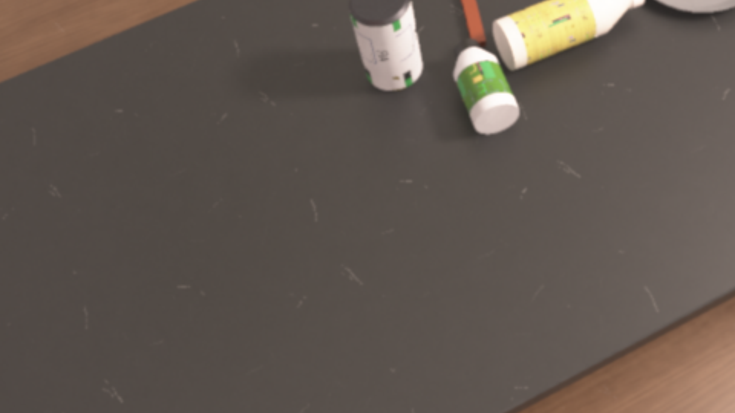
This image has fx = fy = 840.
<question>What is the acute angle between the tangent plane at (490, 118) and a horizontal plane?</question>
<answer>~89 degrees</answer>
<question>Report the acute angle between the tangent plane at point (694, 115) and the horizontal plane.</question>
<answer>~0 degrees</answer>
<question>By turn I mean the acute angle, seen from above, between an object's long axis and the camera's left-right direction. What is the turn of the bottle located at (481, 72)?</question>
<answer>~75 degrees</answer>
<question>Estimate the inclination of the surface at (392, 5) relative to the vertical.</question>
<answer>~89 degrees</answer>
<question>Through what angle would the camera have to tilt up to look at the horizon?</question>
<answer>~60 degrees</answer>
